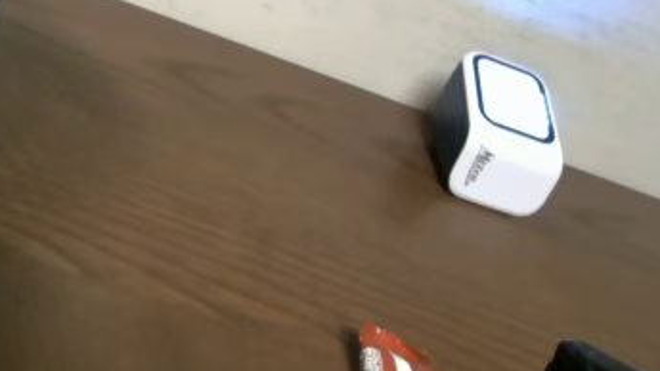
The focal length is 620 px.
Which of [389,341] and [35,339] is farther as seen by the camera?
[389,341]

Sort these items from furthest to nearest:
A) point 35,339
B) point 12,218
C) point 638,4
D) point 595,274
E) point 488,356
1. point 638,4
2. point 595,274
3. point 488,356
4. point 12,218
5. point 35,339

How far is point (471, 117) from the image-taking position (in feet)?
1.677

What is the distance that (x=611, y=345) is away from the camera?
1.502 feet

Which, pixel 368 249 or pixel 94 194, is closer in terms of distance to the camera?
pixel 94 194

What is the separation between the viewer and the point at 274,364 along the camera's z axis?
0.312m

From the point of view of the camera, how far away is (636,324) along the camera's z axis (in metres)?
0.496

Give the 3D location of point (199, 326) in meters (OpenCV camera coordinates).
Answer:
(-0.066, 0.070, 0.309)

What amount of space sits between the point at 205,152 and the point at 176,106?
5.6cm

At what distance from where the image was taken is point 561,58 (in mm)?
620

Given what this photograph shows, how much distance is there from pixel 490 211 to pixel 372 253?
0.522ft

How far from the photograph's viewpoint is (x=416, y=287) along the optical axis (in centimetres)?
41.3

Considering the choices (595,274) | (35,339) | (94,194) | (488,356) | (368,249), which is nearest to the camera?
(35,339)

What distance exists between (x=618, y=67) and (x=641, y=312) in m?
0.243

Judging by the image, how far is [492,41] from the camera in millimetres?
607

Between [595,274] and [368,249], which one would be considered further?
[595,274]

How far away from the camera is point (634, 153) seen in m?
0.687

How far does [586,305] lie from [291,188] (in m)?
0.234

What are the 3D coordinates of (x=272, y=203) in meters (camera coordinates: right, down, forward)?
(-0.040, 0.012, 0.415)

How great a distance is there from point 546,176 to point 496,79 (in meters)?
0.094

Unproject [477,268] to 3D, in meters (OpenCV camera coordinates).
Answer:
(0.101, 0.058, 0.461)

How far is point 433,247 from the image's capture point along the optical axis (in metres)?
0.458

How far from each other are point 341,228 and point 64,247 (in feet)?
0.615
